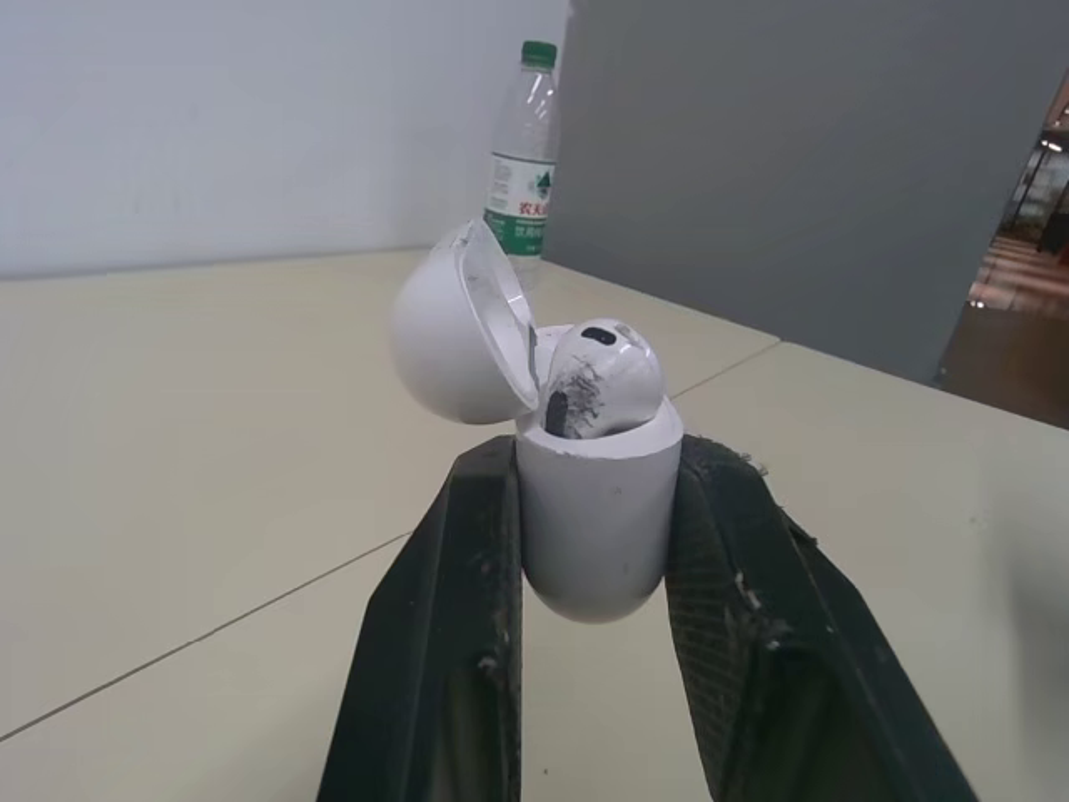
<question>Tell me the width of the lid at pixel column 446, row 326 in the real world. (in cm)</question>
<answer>Around 1.8cm across.</answer>
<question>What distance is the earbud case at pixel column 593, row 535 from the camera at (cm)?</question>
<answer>7.7cm or so.</answer>
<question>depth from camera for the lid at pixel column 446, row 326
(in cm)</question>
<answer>Maybe 7.3cm.</answer>
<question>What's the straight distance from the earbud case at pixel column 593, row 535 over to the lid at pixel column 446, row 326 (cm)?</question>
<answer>Somewhere around 2.9cm.</answer>
